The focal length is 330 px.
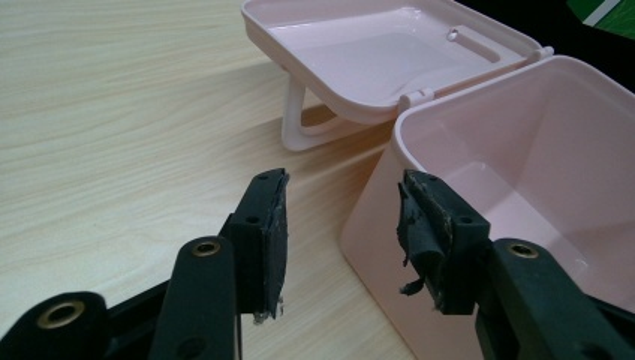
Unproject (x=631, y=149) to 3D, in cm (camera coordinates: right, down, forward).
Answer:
(24.1, -2.4, 24.8)

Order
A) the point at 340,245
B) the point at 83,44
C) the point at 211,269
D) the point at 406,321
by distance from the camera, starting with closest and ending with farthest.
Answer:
the point at 211,269 → the point at 406,321 → the point at 340,245 → the point at 83,44

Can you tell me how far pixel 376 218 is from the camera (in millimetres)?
197

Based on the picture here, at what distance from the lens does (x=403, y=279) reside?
197mm

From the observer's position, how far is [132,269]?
0.216 metres

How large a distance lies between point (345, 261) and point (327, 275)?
0.73 inches

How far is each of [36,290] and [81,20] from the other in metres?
0.301

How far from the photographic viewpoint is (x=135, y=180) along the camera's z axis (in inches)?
10.01

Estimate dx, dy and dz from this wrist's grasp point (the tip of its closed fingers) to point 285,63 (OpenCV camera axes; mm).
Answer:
(-31, -85, 102)

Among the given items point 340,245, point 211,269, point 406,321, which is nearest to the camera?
point 211,269

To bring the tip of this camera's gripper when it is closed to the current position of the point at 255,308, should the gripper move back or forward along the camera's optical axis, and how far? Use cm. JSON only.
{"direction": "back", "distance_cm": 3.6}

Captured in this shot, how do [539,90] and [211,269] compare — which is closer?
[211,269]

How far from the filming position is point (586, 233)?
0.293 meters

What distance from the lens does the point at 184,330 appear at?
0.165 ft

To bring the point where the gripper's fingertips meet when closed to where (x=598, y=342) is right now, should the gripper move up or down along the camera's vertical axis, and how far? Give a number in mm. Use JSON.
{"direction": "down", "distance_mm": 16}

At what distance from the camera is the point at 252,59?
1.231 feet

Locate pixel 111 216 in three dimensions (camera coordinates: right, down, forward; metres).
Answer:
(-0.149, 0.026, 0.233)

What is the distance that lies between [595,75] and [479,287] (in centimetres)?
27.3

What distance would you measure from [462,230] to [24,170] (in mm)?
302

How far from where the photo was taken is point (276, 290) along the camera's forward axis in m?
0.083

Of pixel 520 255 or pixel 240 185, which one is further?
pixel 240 185

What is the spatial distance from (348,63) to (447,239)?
0.208m

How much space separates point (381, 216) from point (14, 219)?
245mm

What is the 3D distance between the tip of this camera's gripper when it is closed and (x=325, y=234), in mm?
153

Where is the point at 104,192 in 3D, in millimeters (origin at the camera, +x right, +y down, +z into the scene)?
(-161, 9, 243)

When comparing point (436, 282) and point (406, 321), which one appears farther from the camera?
point (406, 321)

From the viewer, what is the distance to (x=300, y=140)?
0.903ft
